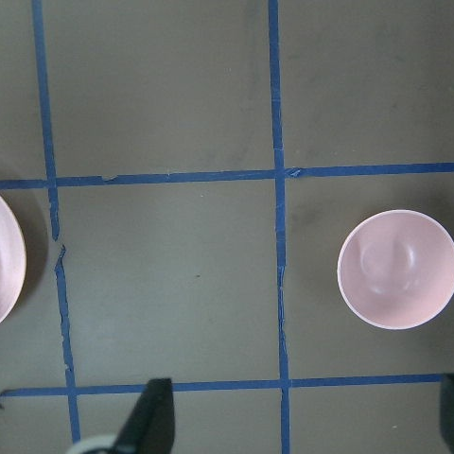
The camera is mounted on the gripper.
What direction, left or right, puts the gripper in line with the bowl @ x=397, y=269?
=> That's right.
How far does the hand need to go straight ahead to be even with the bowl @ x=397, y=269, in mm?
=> Looks like 315 mm.
